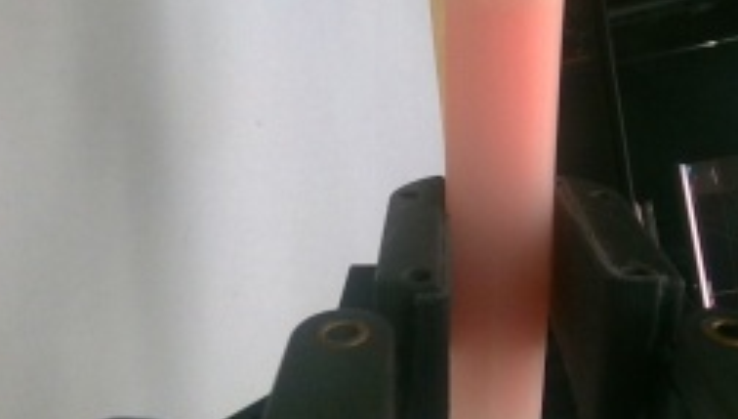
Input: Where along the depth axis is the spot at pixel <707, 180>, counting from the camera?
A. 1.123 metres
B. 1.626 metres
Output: B
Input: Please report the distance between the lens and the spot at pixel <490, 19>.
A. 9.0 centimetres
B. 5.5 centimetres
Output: A
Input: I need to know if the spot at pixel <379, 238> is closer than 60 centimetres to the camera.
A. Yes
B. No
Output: A
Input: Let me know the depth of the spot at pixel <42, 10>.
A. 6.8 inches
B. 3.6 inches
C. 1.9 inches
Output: A
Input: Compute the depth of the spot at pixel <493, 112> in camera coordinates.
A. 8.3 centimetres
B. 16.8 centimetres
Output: A
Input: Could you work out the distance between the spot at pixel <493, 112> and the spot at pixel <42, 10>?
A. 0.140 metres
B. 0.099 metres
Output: A
